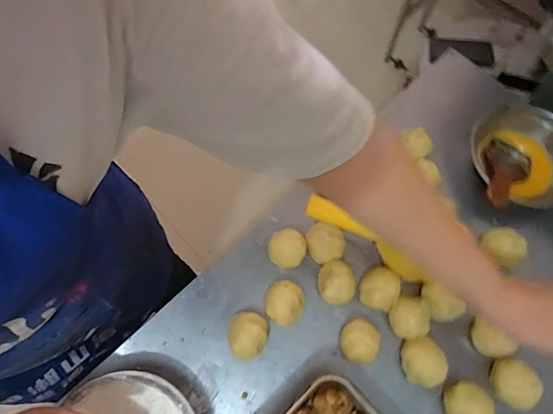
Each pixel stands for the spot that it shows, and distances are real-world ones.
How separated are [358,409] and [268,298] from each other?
0.17 metres

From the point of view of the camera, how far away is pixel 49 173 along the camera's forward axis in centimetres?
20.6

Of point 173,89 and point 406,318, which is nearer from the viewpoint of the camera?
point 173,89

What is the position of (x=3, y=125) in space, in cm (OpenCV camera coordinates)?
(-13.1, -3.9, 18.4)

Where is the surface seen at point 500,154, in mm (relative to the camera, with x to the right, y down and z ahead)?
(338, -79, 583)

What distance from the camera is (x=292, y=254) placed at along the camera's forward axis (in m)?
0.55

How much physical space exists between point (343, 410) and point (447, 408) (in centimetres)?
13.9

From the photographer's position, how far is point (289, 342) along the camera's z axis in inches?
21.10

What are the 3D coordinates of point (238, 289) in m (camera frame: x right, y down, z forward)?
(-0.055, 0.121, 0.567)

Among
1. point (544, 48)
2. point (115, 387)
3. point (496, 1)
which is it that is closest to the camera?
point (115, 387)

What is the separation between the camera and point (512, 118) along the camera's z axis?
62.1 centimetres

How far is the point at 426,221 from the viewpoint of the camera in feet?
1.12

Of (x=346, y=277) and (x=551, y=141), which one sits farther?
(x=551, y=141)

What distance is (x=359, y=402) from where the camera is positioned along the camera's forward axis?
0.45m

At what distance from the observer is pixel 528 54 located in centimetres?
97.7

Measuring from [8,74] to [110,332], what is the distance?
0.59 m

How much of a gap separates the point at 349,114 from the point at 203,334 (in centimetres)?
38.5

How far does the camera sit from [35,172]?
0.20 m

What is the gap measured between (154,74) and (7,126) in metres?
0.09

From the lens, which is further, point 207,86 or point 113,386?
point 113,386

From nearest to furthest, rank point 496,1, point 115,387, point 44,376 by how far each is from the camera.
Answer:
point 115,387
point 44,376
point 496,1

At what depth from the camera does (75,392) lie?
47.4 cm

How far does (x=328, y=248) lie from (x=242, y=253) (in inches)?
5.16
